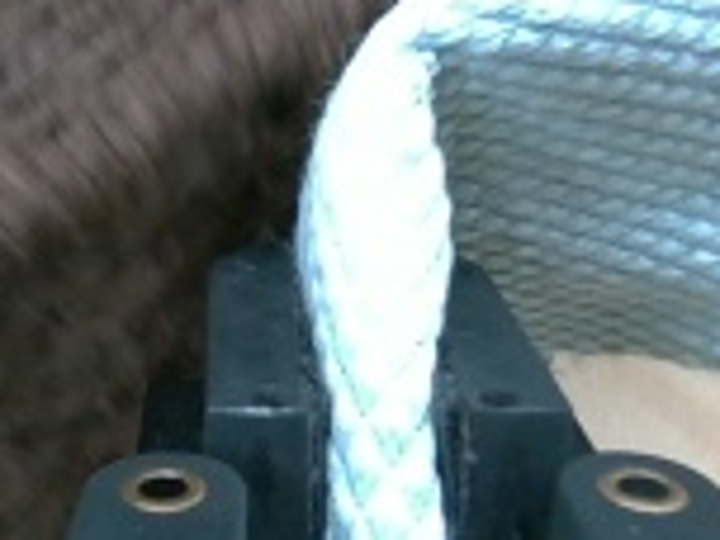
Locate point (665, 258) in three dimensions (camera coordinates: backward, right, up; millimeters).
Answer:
(-122, 35, 1)

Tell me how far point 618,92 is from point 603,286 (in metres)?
0.036

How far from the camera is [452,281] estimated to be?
9.6 cm

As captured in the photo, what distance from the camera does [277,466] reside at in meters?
0.077

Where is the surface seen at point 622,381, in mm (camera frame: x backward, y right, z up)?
(-210, 51, -22)

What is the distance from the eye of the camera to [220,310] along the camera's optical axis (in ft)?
0.298

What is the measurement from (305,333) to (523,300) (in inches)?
2.05

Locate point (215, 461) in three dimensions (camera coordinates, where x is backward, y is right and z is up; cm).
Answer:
(-7.3, -1.0, -1.4)

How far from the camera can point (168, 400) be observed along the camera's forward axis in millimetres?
90

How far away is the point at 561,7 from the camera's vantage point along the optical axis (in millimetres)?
92

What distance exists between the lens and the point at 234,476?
0.234 ft

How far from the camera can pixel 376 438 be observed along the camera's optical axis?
80mm

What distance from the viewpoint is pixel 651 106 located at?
0.100m

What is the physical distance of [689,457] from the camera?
0.201 meters

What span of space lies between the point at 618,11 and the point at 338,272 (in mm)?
34
